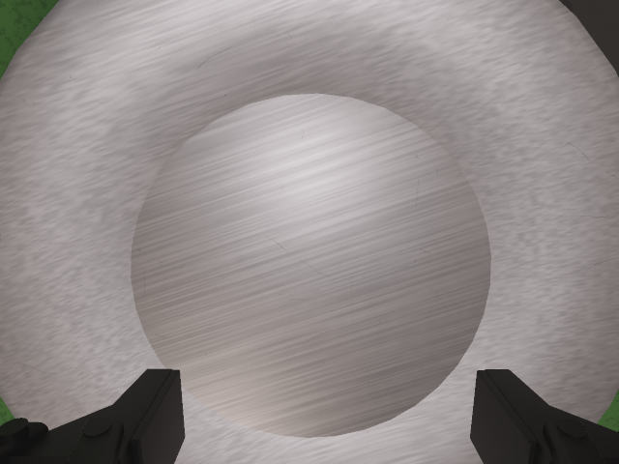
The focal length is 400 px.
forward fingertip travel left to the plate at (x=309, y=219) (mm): 71
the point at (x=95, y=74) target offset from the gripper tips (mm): 77 left; 84 up; 59 forward
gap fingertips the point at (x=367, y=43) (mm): 117
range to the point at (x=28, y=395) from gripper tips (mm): 132
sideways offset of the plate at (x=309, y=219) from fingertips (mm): 4 left
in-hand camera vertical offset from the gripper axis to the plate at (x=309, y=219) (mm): 31 up
